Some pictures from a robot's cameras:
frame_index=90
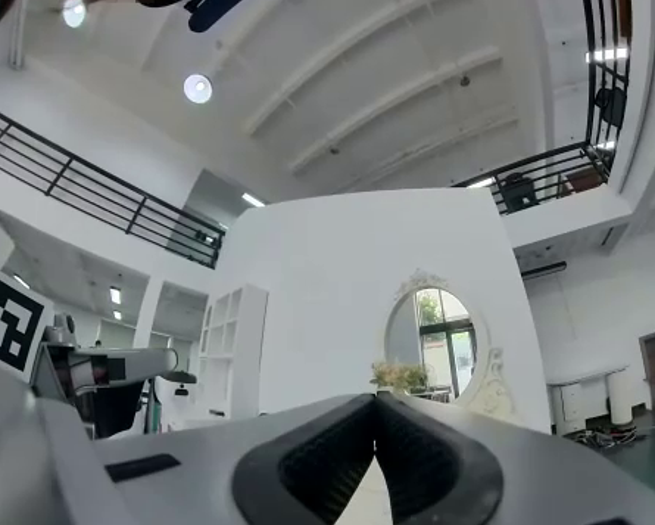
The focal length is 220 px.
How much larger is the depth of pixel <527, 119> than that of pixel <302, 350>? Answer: around 1.45 m
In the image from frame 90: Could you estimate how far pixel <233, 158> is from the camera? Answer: around 4.58 m
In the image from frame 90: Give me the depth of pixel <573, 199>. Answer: around 1.53 m
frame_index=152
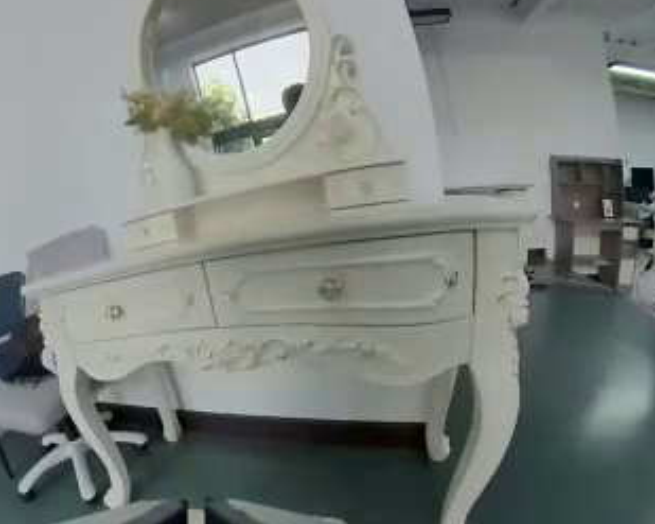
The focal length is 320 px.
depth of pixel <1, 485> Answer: around 0.59 m
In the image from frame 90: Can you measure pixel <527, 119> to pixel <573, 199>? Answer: around 2.86 m
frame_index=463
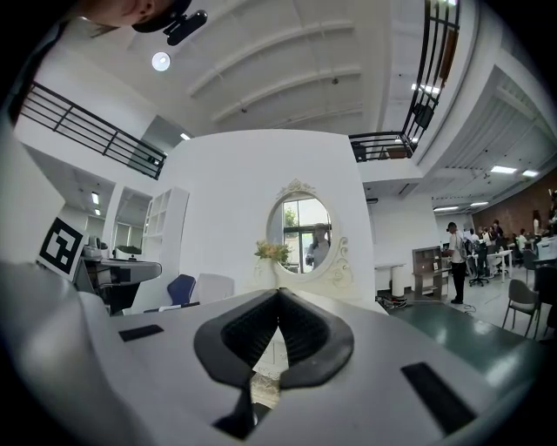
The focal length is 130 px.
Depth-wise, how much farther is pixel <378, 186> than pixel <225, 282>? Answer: around 1.22 m
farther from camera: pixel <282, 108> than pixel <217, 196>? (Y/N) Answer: Y
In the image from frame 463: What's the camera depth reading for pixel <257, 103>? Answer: around 3.40 m
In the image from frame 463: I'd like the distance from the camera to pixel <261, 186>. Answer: around 1.07 m
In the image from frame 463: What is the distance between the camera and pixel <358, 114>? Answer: around 3.48 m
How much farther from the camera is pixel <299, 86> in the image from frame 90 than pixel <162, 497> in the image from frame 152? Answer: 3.08 m
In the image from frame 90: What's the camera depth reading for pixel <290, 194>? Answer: around 5.57 m
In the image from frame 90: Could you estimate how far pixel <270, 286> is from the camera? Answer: around 2.11 m
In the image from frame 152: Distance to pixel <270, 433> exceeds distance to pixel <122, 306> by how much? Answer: around 0.52 m
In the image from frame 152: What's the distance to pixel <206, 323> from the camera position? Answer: around 0.51 m
